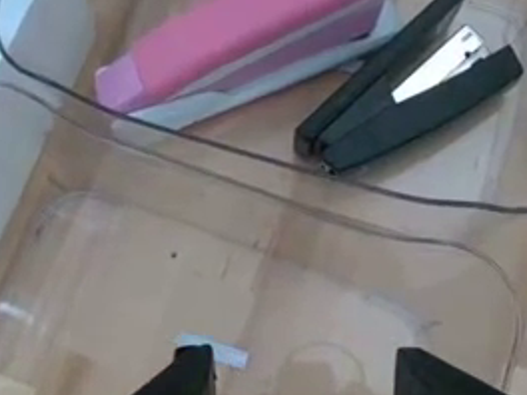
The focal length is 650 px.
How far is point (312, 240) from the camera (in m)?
0.358
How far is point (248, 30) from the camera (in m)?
0.308
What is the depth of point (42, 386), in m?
0.355
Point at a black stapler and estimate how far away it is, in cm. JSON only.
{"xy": [402, 96], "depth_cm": 36.0}
